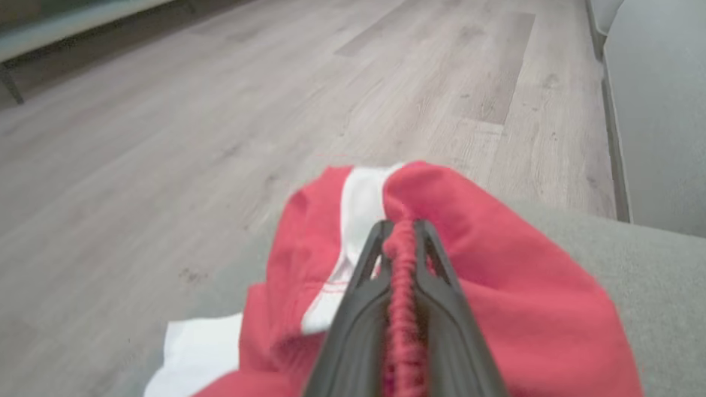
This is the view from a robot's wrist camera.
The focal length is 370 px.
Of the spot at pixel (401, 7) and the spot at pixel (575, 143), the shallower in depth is the spot at pixel (575, 143).
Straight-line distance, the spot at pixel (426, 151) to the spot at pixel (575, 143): 0.426 meters.
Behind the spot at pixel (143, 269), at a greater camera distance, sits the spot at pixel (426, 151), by 0.222 meters.
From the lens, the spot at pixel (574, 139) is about 0.970 meters away.
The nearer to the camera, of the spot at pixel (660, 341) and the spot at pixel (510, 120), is the spot at pixel (660, 341).
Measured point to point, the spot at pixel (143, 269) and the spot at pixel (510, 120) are 0.998 meters apart.
